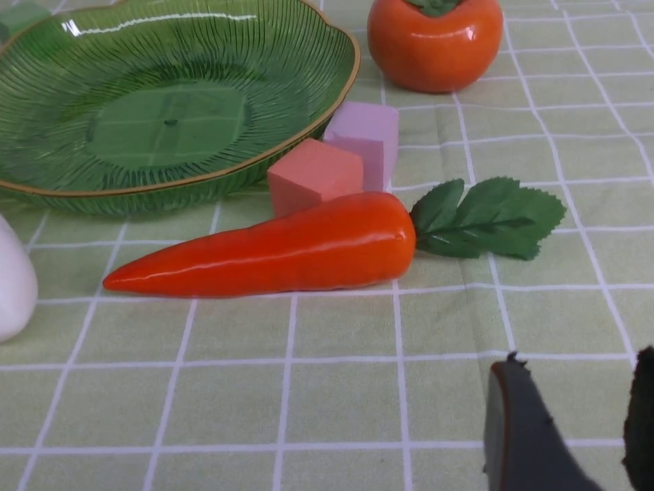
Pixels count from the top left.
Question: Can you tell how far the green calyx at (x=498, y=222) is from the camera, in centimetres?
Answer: Approx. 26.7 centimetres.

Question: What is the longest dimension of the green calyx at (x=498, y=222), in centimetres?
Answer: Approx. 6.6 centimetres.

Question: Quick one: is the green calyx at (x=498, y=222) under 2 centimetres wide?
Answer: Nope.

